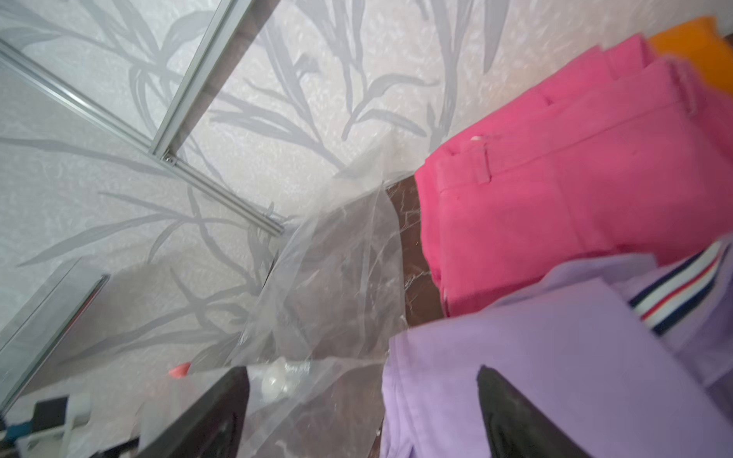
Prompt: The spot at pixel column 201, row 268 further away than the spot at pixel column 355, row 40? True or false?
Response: True.

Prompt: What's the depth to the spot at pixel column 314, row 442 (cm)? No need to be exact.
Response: Roughly 38 cm.

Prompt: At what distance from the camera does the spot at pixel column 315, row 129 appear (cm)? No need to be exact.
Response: Roughly 55 cm.

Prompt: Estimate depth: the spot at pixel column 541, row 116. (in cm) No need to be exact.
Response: Roughly 27 cm.

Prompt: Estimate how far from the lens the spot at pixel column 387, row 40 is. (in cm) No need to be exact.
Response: Roughly 39 cm.

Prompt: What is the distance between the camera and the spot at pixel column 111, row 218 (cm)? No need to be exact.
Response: Roughly 60 cm.

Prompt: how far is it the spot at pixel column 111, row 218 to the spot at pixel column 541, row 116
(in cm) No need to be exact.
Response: Roughly 85 cm.

